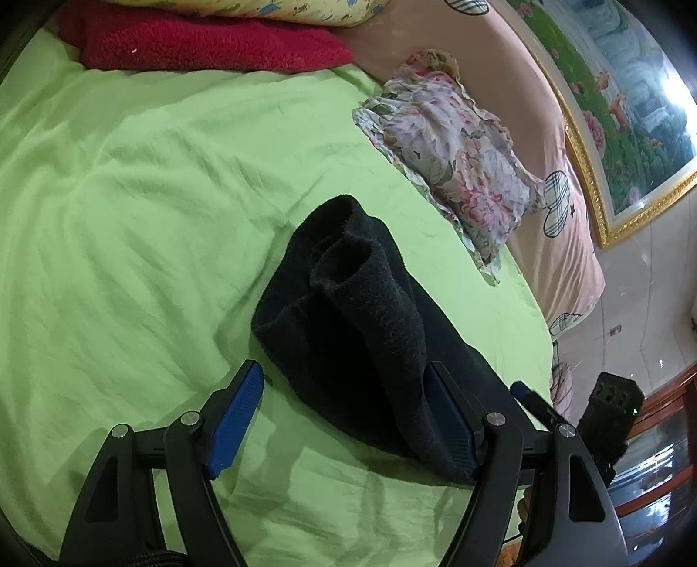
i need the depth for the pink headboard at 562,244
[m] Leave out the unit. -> 0.612
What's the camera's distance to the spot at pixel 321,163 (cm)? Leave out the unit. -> 24.2
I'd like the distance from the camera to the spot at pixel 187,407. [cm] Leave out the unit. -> 9.5
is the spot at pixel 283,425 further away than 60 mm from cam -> yes
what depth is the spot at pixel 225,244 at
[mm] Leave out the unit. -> 140
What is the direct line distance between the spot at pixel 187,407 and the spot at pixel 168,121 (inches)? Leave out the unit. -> 7.0
